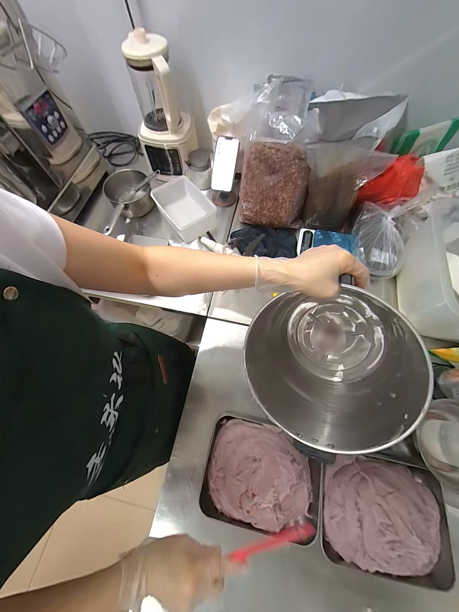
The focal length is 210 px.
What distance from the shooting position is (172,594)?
0.28 metres

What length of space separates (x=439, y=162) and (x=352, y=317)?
22.42 inches

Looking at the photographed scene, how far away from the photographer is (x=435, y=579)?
411 millimetres

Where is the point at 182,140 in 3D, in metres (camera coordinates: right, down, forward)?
(-0.166, -0.581, 0.753)

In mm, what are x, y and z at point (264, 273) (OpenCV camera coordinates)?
(48, -45, 297)

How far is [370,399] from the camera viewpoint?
41.6 cm

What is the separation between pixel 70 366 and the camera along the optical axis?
0.22m

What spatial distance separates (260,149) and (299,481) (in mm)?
832

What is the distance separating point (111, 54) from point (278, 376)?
1162mm

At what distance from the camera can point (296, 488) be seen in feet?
1.47

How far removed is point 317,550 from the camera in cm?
75.0

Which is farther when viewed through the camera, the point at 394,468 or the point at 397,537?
the point at 394,468

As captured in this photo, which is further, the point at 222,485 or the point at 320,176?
the point at 320,176

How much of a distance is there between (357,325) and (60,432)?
0.57 m

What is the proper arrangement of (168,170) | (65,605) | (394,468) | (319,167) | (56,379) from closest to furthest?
(56,379) → (65,605) → (394,468) → (319,167) → (168,170)

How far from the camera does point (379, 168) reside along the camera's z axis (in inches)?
22.75

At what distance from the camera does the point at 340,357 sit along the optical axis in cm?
53.8

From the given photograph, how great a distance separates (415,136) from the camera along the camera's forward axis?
2.178 ft

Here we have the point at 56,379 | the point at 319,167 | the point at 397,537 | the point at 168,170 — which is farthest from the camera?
the point at 168,170

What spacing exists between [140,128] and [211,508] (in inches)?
44.41

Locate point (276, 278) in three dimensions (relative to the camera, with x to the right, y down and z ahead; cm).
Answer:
(6.5, -3.8, 29.7)

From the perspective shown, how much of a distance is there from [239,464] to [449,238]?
85.9 cm

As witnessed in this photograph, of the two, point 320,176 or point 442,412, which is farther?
point 320,176
